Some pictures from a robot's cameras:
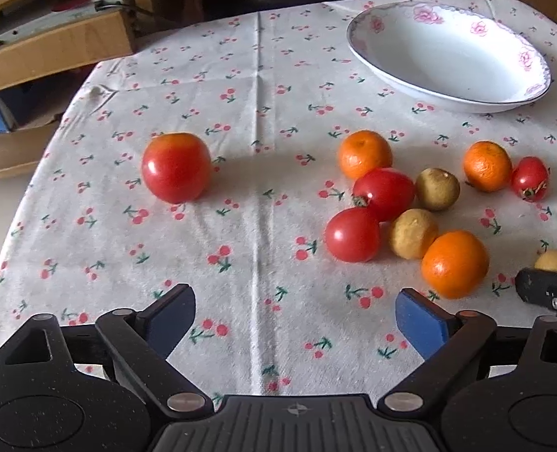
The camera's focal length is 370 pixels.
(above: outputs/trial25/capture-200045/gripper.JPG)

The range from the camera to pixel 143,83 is 32 centimetres.
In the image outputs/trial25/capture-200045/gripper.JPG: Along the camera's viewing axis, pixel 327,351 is 17 centimetres out.
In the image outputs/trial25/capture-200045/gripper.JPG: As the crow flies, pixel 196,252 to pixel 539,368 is 18 centimetres.
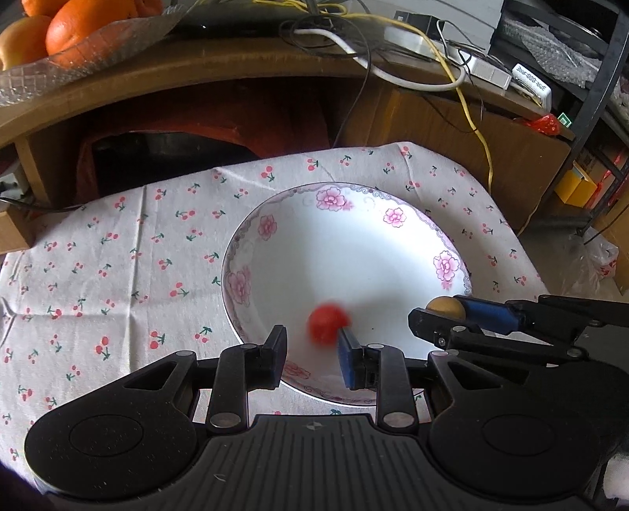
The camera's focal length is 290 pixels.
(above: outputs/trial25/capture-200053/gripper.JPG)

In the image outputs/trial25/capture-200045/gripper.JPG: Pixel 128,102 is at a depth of 30 centimetres.
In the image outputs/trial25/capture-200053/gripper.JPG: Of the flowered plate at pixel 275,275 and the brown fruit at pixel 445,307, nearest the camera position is the brown fruit.
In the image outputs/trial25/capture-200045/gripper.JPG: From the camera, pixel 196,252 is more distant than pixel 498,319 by 4 centimetres.
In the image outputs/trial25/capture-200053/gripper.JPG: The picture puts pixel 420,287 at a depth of 23 centimetres.
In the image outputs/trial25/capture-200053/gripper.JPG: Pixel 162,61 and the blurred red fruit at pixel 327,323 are 25 centimetres apart.
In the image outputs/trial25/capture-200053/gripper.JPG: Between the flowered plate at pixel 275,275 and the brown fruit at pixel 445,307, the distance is 12 centimetres.
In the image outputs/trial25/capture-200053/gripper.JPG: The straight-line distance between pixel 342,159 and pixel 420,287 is 16 centimetres.
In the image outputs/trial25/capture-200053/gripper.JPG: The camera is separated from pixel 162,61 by 18 centimetres.
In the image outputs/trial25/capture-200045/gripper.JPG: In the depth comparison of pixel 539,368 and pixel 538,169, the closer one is pixel 539,368.
